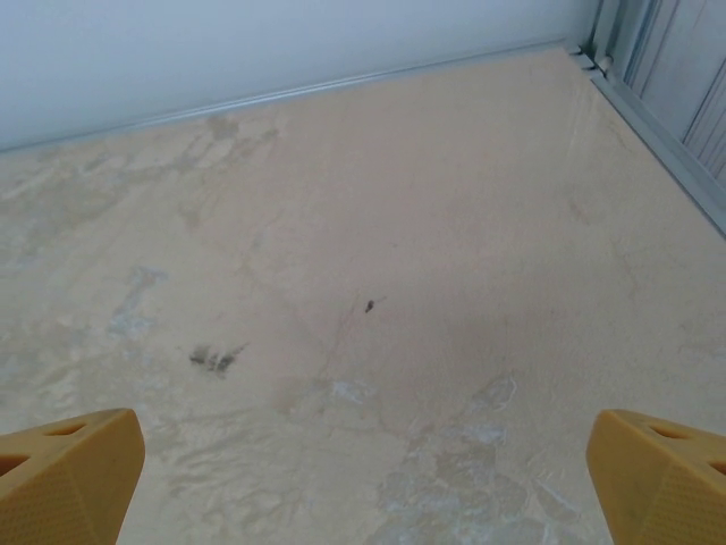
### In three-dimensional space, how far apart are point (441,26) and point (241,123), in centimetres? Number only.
24.8

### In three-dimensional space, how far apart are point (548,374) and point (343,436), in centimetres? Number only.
11.2

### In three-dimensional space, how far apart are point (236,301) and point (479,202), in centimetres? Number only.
18.0

